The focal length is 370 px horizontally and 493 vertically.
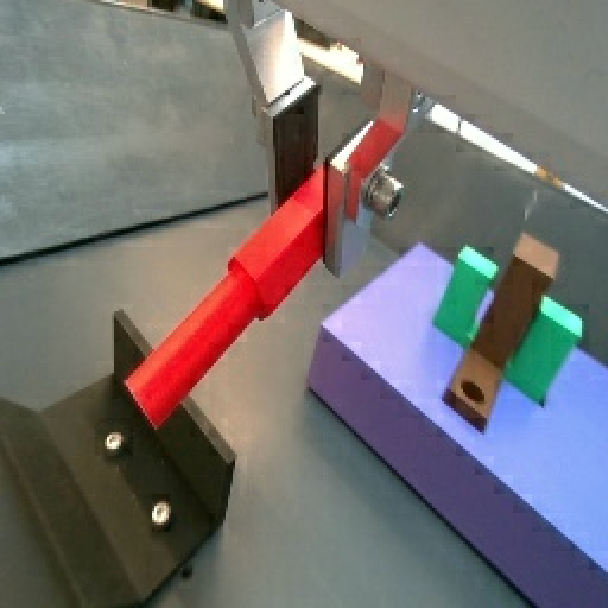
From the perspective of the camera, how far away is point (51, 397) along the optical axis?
256mm

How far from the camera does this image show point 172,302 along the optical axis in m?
0.356

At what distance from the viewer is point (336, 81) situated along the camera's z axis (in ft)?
1.953

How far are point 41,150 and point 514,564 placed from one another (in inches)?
18.85

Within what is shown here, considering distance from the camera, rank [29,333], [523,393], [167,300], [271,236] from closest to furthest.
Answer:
[271,236]
[29,333]
[523,393]
[167,300]

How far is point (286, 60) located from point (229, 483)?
170mm

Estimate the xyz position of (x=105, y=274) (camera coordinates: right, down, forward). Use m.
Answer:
(-0.185, -0.021, 0.357)

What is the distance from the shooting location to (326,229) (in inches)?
4.95

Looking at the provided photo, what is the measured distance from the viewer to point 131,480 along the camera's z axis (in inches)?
8.88

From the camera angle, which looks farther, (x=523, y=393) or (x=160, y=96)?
(x=160, y=96)

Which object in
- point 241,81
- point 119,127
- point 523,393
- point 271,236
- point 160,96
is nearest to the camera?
point 271,236

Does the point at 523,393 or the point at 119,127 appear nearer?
the point at 523,393

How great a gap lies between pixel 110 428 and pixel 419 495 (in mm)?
228

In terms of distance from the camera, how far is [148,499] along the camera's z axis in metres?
0.221

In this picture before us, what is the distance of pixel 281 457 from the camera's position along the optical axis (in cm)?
27.5

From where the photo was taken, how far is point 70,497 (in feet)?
0.656

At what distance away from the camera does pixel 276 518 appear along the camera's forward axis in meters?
0.243

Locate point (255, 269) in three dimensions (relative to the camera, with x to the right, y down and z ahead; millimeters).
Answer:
(-13, -8, 118)

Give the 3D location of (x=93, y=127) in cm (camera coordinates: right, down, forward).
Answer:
(-22.1, -14.4, 40.0)

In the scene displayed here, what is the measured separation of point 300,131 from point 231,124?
45.7 cm

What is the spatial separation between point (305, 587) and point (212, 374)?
145mm

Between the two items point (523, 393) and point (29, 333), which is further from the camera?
point (523, 393)

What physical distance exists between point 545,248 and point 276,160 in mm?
286
